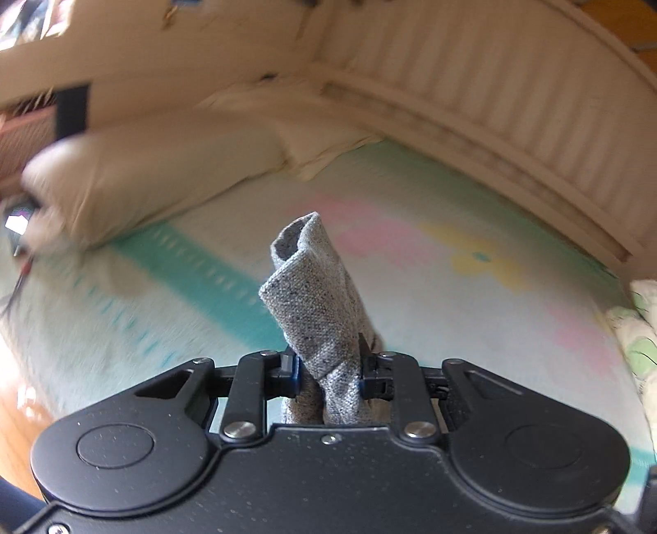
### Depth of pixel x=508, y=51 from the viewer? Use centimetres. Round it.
84 cm

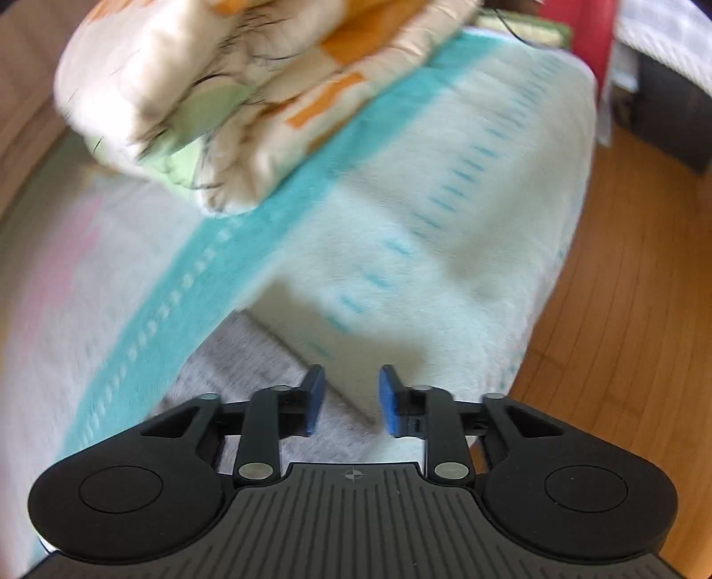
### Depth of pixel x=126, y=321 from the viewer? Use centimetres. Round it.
30 cm

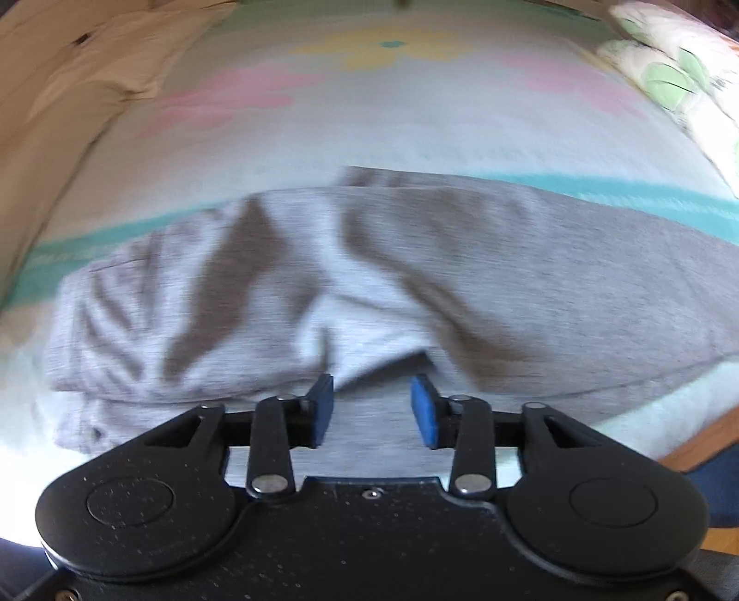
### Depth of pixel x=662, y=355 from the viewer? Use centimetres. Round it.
21 cm

